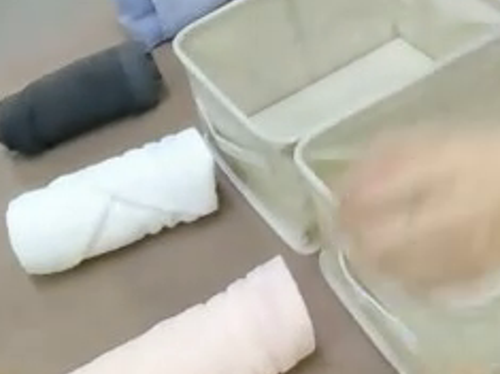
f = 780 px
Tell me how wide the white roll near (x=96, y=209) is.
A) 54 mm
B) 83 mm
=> B) 83 mm
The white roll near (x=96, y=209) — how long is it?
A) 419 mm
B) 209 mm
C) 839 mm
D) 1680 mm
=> B) 209 mm
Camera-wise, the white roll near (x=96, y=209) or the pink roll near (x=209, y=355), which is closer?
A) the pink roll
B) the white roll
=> A) the pink roll
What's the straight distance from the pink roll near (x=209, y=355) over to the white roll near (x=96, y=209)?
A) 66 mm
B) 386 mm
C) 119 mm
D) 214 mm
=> D) 214 mm
